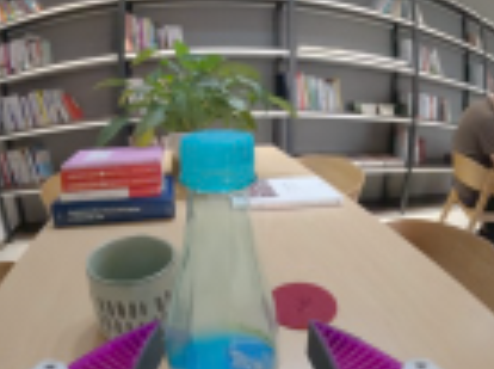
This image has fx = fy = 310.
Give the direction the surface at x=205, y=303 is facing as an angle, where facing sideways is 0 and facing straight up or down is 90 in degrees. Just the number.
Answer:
26
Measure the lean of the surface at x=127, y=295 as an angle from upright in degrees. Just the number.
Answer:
1
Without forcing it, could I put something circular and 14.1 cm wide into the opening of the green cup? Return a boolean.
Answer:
False
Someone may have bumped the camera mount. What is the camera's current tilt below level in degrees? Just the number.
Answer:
18
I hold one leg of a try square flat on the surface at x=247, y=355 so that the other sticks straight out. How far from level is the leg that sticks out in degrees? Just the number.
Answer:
10
